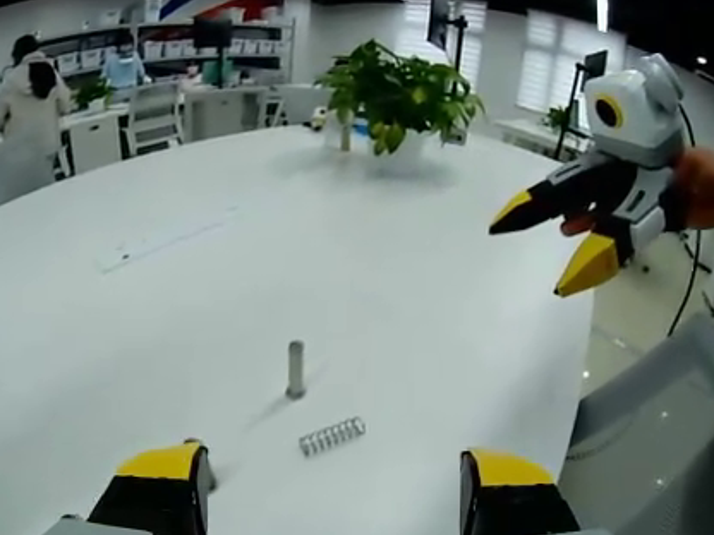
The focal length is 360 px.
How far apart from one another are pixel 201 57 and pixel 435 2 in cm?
459.8

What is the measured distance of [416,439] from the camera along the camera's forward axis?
271mm

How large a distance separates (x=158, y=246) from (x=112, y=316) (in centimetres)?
17.0

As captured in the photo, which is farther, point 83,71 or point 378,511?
point 83,71

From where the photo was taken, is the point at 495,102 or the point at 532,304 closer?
the point at 532,304

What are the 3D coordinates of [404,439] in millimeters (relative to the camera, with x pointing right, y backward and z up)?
(40, -271, -140)

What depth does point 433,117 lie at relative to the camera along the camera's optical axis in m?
0.790

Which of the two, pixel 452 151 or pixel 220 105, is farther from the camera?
pixel 220 105

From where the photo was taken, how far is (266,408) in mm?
282

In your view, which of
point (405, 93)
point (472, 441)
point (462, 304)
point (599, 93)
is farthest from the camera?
point (405, 93)

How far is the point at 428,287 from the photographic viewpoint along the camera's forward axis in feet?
1.539

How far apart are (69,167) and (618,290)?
4.321 m

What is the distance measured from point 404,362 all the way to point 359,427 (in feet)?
0.307

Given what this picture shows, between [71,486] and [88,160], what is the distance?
113.87 inches

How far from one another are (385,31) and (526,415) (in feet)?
22.936

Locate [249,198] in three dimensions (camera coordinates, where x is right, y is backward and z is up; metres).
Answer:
(-0.208, -0.679, 0.137)

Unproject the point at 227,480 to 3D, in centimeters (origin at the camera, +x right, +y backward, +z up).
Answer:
(-9.3, -21.9, -15.5)

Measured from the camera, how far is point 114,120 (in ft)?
7.174

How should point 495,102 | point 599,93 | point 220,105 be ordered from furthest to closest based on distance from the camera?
point 495,102, point 220,105, point 599,93

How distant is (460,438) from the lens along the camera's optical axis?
27.6 cm

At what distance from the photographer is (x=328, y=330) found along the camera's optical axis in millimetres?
379

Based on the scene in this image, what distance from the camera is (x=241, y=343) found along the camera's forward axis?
0.346 metres

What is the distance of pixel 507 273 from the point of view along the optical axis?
1.733 ft
